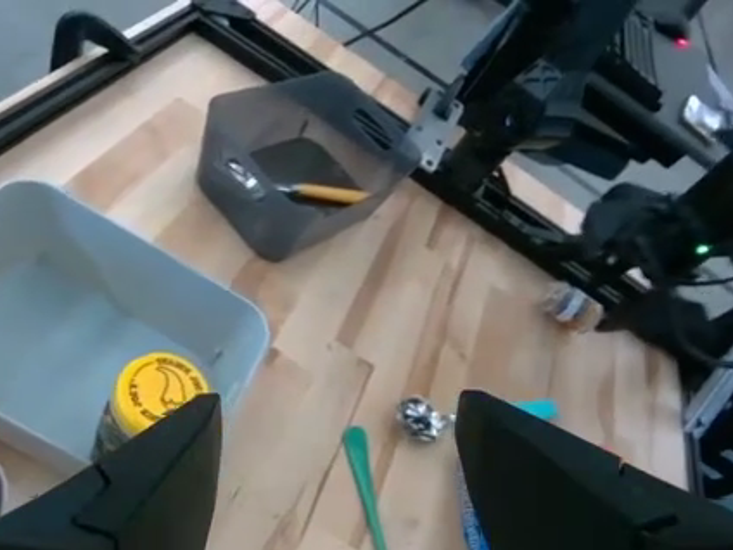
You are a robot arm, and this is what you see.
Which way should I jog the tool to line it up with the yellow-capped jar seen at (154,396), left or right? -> For the yellow-capped jar seen at (154,396), it's left.
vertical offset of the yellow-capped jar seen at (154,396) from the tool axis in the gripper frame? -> It's 79 mm down.
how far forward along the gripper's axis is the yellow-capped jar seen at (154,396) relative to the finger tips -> Approximately 155 mm.
